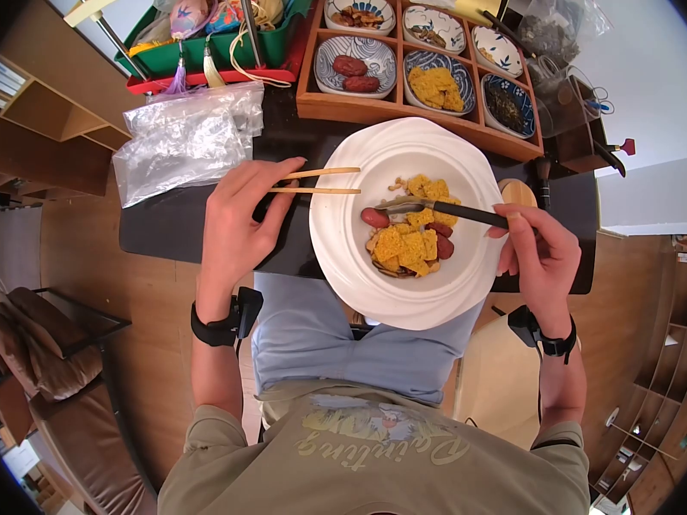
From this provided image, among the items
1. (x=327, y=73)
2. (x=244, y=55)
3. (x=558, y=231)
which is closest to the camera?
(x=558, y=231)

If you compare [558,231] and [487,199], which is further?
[487,199]

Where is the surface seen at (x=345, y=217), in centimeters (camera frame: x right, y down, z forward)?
(0.1, -3.8, 24.9)

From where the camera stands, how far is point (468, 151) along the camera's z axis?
0.833ft

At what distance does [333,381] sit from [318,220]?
1.006 feet

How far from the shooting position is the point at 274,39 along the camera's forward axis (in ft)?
0.697

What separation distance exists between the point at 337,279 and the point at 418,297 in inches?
3.30

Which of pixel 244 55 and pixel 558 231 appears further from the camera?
pixel 244 55

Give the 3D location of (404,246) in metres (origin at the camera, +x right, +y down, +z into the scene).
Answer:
(0.063, -0.011, 0.270)

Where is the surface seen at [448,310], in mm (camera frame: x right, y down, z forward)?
(110, 56, 261)

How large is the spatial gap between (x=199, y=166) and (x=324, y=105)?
0.517 feet

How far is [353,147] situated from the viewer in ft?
0.806

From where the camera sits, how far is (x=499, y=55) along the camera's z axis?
0.280m

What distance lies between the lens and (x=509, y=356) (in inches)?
23.72

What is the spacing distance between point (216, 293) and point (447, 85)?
365 millimetres

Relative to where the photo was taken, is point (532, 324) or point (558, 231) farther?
point (532, 324)

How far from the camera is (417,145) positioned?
0.252 m

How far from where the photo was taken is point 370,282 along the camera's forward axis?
0.256 m

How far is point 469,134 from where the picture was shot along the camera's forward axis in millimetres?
261

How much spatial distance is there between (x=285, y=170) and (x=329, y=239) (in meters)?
0.076

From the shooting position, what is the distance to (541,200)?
31.2cm

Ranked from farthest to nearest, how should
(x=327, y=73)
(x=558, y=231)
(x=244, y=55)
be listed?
(x=327, y=73)
(x=244, y=55)
(x=558, y=231)

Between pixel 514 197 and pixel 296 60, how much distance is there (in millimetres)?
333
